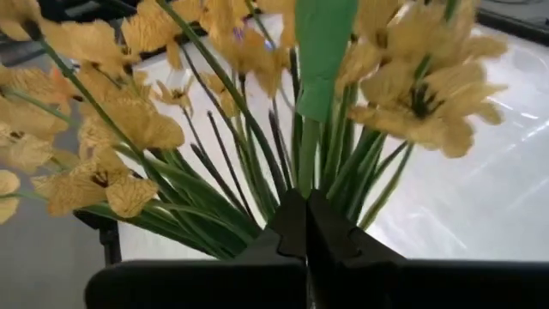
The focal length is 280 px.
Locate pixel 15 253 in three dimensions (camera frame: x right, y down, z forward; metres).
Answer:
(-1.306, 0.488, 1.370)

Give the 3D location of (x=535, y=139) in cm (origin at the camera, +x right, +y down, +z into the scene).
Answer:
(33.1, -2.1, 35.3)

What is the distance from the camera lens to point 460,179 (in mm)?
335

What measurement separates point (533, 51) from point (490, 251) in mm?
395

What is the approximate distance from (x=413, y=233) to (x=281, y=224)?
28.1 centimetres

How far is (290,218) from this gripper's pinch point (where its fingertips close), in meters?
0.032

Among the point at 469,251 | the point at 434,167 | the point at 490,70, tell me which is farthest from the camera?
the point at 490,70

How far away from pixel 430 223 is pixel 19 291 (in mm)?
1699

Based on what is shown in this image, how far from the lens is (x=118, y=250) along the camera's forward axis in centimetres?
35.2

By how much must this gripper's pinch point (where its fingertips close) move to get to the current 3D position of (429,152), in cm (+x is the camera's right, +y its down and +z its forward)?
(19.2, -2.3, 26.0)

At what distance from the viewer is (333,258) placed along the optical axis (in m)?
0.062

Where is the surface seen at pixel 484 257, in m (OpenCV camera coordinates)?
(0.207, 0.102, 0.275)

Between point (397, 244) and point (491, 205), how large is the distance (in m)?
0.117

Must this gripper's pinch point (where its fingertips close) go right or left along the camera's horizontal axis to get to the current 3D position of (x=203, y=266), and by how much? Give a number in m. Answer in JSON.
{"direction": "left", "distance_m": 0.020}

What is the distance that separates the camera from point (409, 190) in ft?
1.105

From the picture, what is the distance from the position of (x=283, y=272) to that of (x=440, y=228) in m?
0.327

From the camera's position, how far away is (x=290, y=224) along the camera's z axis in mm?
74

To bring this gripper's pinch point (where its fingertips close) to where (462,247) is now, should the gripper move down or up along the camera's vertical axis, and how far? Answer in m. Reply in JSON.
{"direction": "down", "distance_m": 0.077}

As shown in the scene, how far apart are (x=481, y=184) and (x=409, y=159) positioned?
0.084 meters

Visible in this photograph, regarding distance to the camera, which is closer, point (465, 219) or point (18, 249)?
point (465, 219)

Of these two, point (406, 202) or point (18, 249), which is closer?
point (406, 202)

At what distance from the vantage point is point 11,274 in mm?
1299

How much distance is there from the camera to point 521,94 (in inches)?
15.99

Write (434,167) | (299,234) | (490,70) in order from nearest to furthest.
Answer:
(299,234)
(434,167)
(490,70)

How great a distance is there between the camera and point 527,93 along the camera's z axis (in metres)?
0.405

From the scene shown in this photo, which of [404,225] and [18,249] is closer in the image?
[404,225]

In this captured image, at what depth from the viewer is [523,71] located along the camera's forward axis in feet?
1.431
